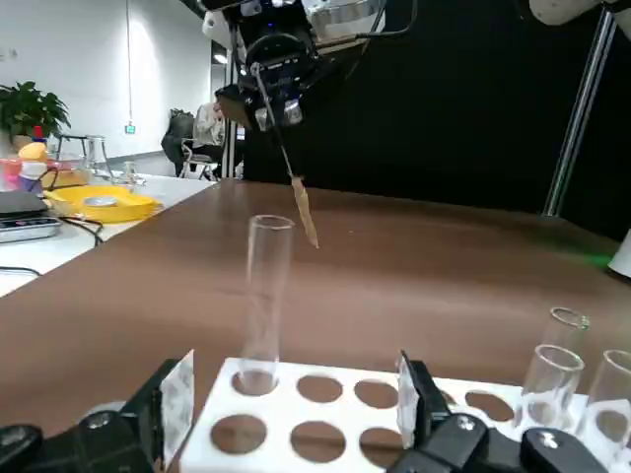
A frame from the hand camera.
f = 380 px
- Would you say the test tube located at (270,231) is less than 0.094 m from the gripper's fingertips?
= Yep.
